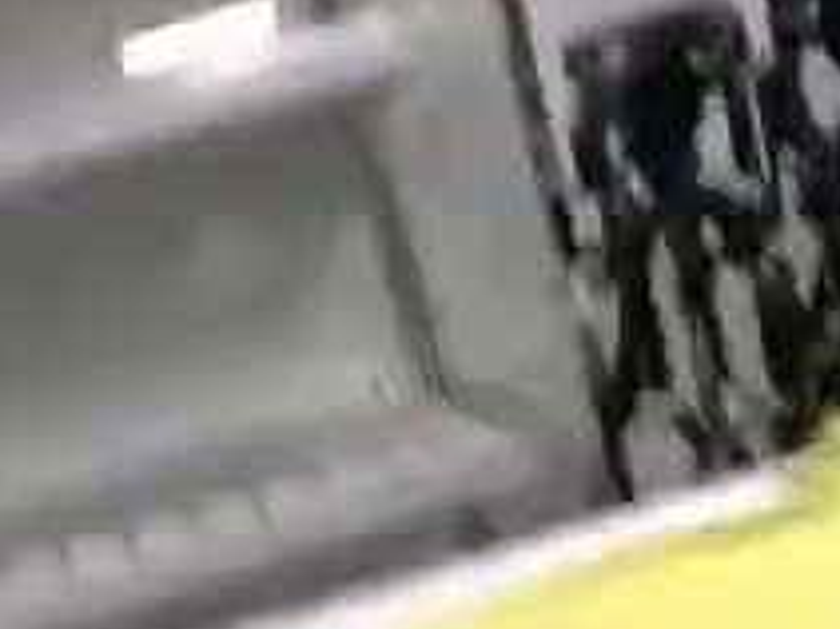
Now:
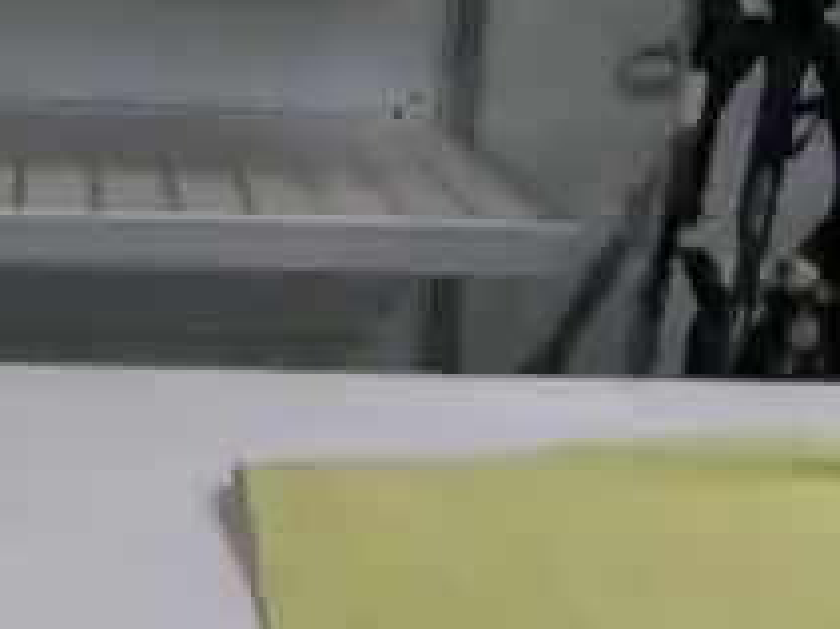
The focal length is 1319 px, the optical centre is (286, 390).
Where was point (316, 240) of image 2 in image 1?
[322, 518]
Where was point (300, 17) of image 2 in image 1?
[266, 336]
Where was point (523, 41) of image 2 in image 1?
[451, 291]
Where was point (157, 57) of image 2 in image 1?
[157, 411]
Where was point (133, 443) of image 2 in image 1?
out of view
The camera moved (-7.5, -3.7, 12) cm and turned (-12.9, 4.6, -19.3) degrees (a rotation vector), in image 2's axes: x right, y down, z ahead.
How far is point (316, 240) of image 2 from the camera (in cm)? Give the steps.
In image 1: (322, 518)
Lens distortion: small
Without the rotation = (322, 518) rotated by (12.9, -4.6, 19.3) degrees = (223, 212)
Shift in x = 223 - 316 = -93 px
Pixels from centre = 223 - 286 = -63 px
Depth = (focal length * move right - pixels from centre * move ahead) / shift = (1319 * (-7.5) - (-63) * 12) / (-93) = (-9892.5 - (-756)) / (-93) = -9136.5 / (-93) = 98.2 cm
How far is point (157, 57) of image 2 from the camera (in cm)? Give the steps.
In image 1: (157, 411)
Lens distortion: small
Without the rotation = (157, 411) rotated by (12.9, -4.6, 19.3) degrees = (97, 50)
Shift in x = 97 - 157 = -60 px
Pixels from centre = 97 - 286 = -189 px
Depth = (focal length * move right - pixels from centre * move ahead) / shift = (1319 * (-7.5) - (-189) * 12) / (-60) = (-9892.5 - (-2268)) / (-60) = -7624.5 / (-60) = 127.1 cm
